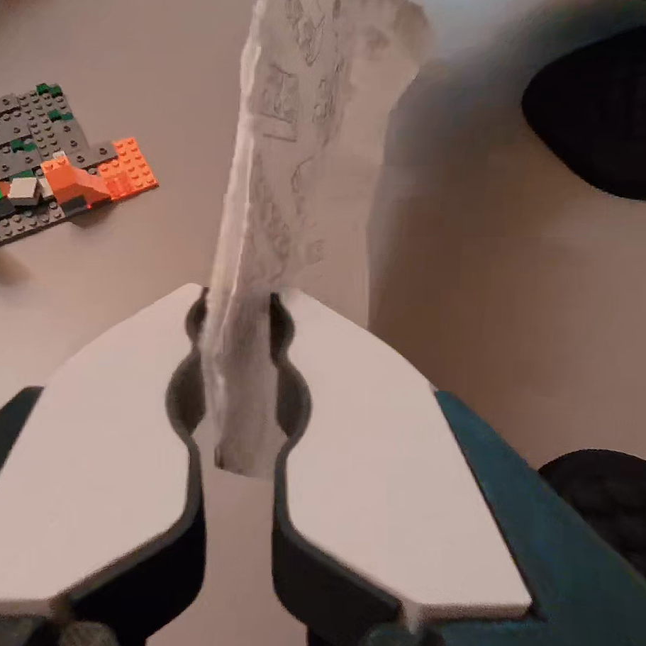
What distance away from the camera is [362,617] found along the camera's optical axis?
0.221 ft

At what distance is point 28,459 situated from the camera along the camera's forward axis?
0.074 m

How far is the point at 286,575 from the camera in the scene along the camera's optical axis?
74 mm

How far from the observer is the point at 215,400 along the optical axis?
0.124 meters

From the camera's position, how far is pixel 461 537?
7.3cm

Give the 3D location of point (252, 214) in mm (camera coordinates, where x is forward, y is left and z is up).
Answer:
(118, 16, 22)

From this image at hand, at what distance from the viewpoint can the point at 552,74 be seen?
42.1cm

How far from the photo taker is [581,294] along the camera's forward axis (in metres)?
0.353

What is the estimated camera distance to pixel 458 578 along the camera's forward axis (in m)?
0.068

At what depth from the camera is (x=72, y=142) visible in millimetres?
376
